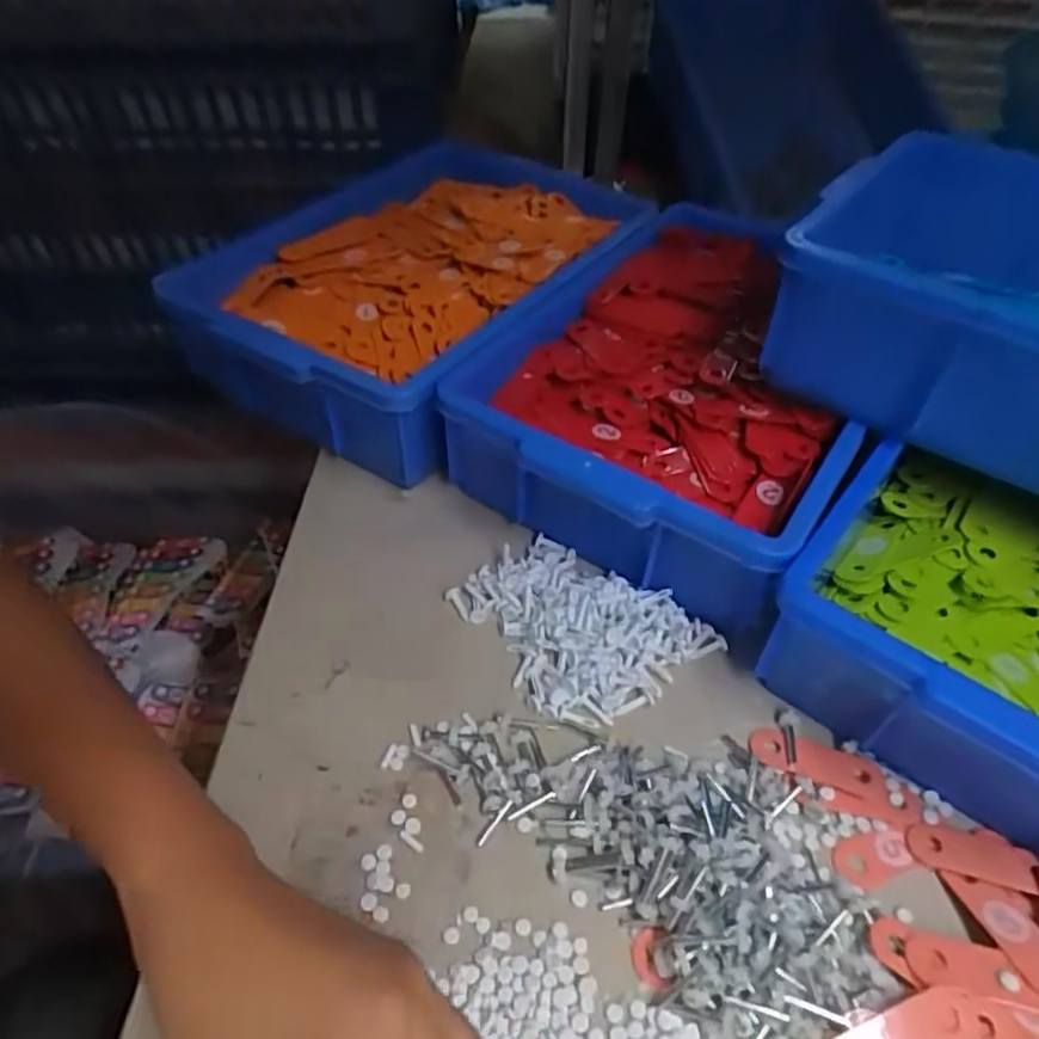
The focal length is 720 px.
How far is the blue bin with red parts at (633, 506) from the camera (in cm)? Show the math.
Edges: (460, 365), (795, 559)
Actual size ≈ 28.7 cm
Size in the image = √((795 - 460)² + (559 - 365)²) = 387 px
Distance = focal length · actual size / size in the image = 720 · 28.7 / 387 = 53.4 cm
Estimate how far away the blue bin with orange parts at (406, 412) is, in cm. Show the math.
Edges: (155, 293), (651, 208)
Actual size ≈ 43.4 cm
Size in the image = √((651 - 155)² + (293 - 208)²) = 503 px
Distance = focal length · actual size / size in the image = 720 · 43.4 / 503 = 62.1 cm
